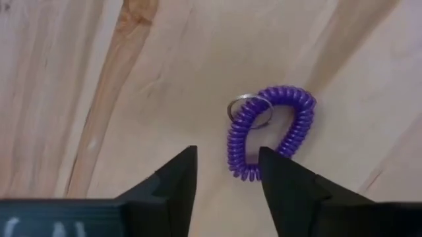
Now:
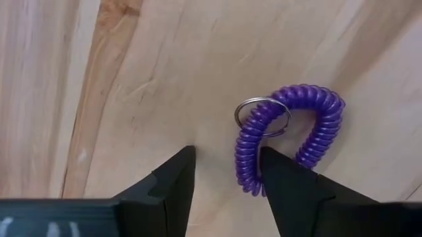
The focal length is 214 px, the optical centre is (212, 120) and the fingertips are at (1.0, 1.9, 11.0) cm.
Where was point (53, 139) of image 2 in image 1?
[69, 129]
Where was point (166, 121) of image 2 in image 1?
[168, 115]
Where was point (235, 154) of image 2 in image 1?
[228, 143]
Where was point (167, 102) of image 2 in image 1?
[170, 98]
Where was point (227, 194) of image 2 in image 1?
[219, 179]
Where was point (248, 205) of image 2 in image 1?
[237, 188]
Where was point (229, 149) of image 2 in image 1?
[221, 139]
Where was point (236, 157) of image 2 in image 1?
[228, 146]
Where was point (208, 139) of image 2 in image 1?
[203, 130]
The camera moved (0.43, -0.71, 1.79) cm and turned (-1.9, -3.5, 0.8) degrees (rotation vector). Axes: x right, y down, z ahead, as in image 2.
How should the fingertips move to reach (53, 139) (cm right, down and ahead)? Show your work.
Match in image 1: (69, 129)
Lens distortion: small
Without the rotation = (69, 129) rotated by (1.9, 3.5, -0.8) degrees = (87, 124)
Parallax in x = 87 - 53 = 34 px
Pixels from centre = 87 - 212 = -125 px
Depth = (focal length × move right - pixels from centre × move ahead) / parallax = (214 × 0.43 - (-125) × 1.79) / 34 = (92.02 - (-223.75)) / 34 = 315.77 / 34 = 9.3 cm
Right of the camera = (x - centre x) × depth / focal length = (53 - 212) × 9.3 / 214 = -6.9 cm
Down from the camera = (y - centre y) × depth / focal length = (139 - 120) × 9.3 / 214 = 0.8 cm
Offset = (right, down, depth) - fingertips = (-6.9, 0.8, 9.3) - (1.0, 1.9, 11.0) = (-7.9, -1.1, -1.7) cm
Is that point where the fingertips would close? no
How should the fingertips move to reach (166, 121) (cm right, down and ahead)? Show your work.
Match in image 1: (168, 115)
Lens distortion: small
Without the rotation = (168, 115) rotated by (1.9, 3.5, -0.8) degrees = (181, 108)
Parallax in x = 181 - 166 = 15 px
Pixels from centre = 181 - 212 = -31 px
Depth = (focal length × move right - pixels from centre × move ahead) / parallax = (214 × 0.43 - (-31) × 1.79) / 15 = (92.02 - (-55.49)) / 15 = 147.51 / 15 = 9.8 cm
Right of the camera = (x - centre x) × depth / focal length = (166 - 212) × 9.8 / 214 = -2.1 cm
Down from the camera = (y - centre y) × depth / focal length = (121 - 120) × 9.8 / 214 = 0.0 cm
Offset = (right, down, depth) - fingertips = (-2.1, 0.0, 9.8) - (1.0, 1.9, 11.0) = (-3.1, -1.9, -1.2) cm
Is that point where the fingertips would close? no
